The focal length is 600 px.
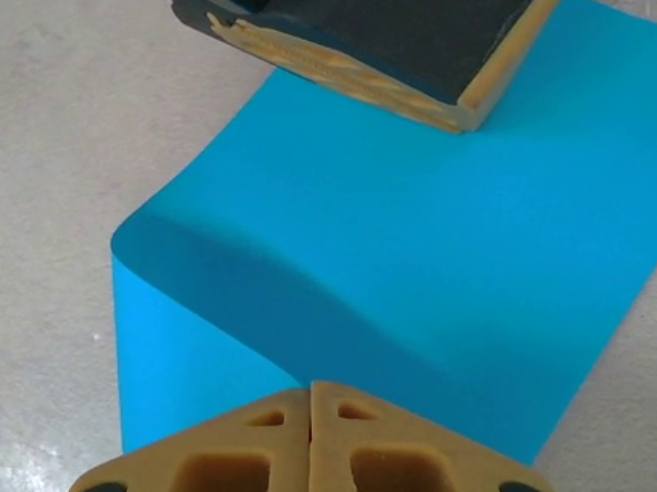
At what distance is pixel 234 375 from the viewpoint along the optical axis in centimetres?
12.6

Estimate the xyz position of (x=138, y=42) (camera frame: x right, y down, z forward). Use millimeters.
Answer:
(-54, -58, 165)

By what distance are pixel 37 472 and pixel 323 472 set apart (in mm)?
99

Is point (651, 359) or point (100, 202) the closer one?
point (651, 359)

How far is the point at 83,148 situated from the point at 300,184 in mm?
63

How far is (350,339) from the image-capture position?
128 millimetres

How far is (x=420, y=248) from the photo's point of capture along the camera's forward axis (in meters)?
0.133

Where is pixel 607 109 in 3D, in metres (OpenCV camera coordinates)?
(0.063, -0.031, 0.135)

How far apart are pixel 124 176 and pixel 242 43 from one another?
2.27 inches

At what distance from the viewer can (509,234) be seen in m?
0.131

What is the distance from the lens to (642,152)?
13.2 cm

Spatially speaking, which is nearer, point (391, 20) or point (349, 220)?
point (391, 20)

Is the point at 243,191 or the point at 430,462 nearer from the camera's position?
the point at 430,462

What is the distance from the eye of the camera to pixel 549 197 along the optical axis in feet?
0.434

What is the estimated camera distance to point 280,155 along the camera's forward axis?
144mm

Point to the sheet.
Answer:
(482, 248)

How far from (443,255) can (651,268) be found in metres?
0.042

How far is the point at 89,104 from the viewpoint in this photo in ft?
0.531
